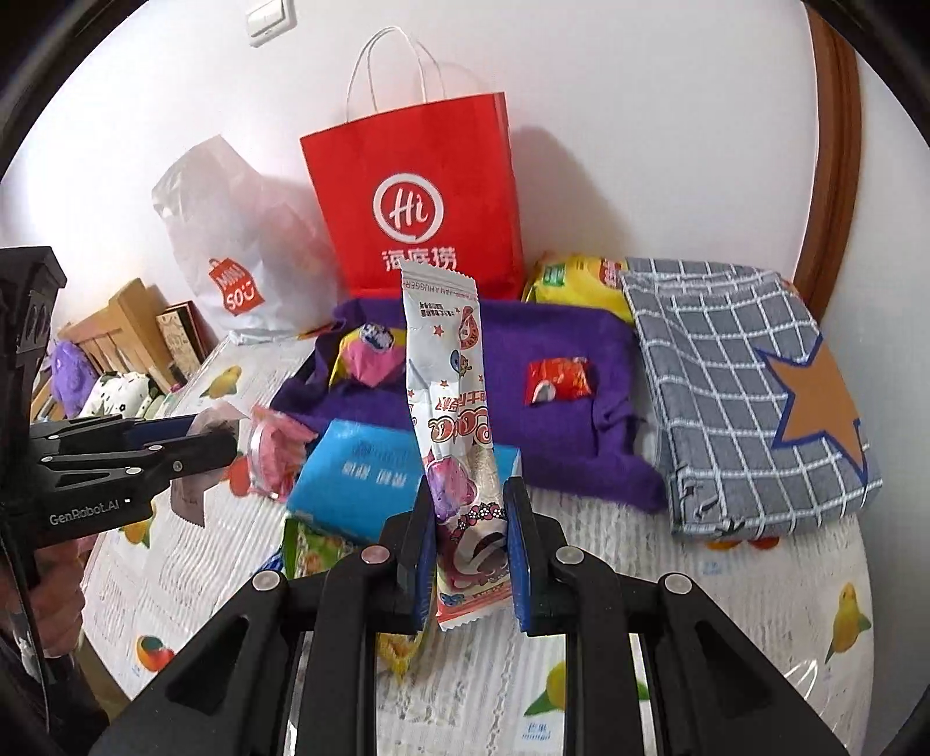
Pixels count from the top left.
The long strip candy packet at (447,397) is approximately 2.1 cm in width.
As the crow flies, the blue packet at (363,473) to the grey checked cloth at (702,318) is 38.1 cm.
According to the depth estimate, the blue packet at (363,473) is 23.2 cm from the camera.
